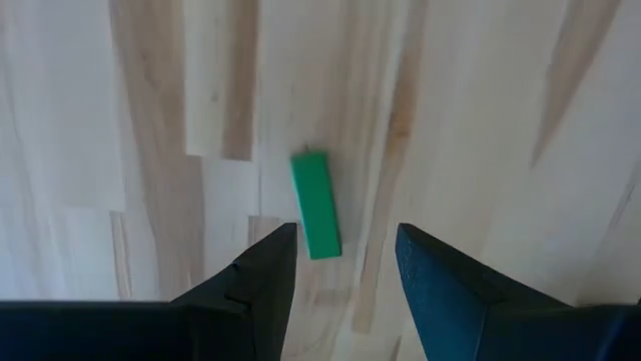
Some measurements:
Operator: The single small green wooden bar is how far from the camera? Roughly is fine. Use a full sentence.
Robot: The distance between the lens and the single small green wooden bar is 224 mm.
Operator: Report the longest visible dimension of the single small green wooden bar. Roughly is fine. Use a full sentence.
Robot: Measured end to end, the single small green wooden bar is approximately 80 mm.
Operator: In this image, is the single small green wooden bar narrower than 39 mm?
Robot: yes
